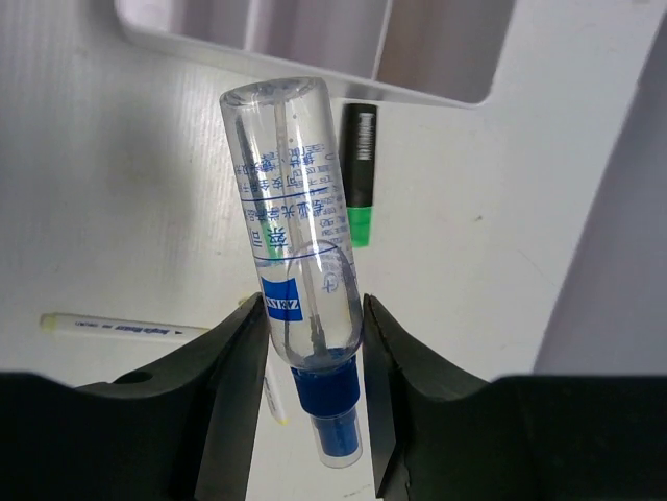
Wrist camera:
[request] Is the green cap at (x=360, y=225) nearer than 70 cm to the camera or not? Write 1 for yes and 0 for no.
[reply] 1
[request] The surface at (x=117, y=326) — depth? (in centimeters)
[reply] The z-distance from the camera to the surface at (x=117, y=326) is 26.8 cm.
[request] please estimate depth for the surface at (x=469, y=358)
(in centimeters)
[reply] Relative to the camera, the surface at (x=469, y=358) sits at a depth of 45.0 cm.
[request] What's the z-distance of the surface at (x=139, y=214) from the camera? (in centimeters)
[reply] Looking through the camera, the surface at (x=139, y=214) is about 25.3 cm away.
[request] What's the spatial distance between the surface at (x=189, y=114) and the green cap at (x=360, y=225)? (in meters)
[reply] The surface at (x=189, y=114) and the green cap at (x=360, y=225) are 0.140 m apart.
